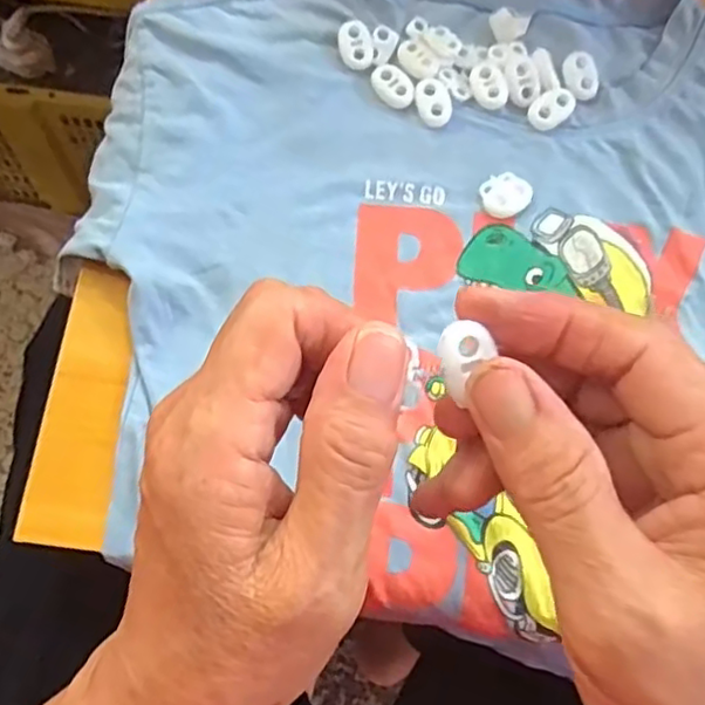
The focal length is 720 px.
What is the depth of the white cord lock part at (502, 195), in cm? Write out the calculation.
Endpoints: (478, 194), (533, 194)
True size ≈ 2.4 cm
Size in pixels = 533 - 478 = 55 px
Depth = focal length · true size / size in pixels = 720 · 2.4 / 55 = 31.4 cm
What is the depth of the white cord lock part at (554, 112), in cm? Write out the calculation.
Endpoints: (532, 126), (570, 92)
True size ≈ 2.3 cm
Size in pixels = √((570 - 532)² + (126 - 92)²) = 51 px
Depth = focal length · true size / size in pixels = 720 · 2.3 / 51 = 32.5 cm
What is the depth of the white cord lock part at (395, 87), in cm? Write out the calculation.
Endpoints: (392, 64), (392, 108)
True size ≈ 2.0 cm
Size in pixels = 108 - 64 = 44 px
Depth = focal length · true size / size in pixels = 720 · 2.0 / 44 = 32.7 cm
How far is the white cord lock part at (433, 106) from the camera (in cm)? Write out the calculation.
Endpoints: (433, 78), (433, 128)
True size ≈ 2.3 cm
Size in pixels = 128 - 78 = 50 px
Depth = focal length · true size / size in pixels = 720 · 2.3 / 50 = 33.1 cm
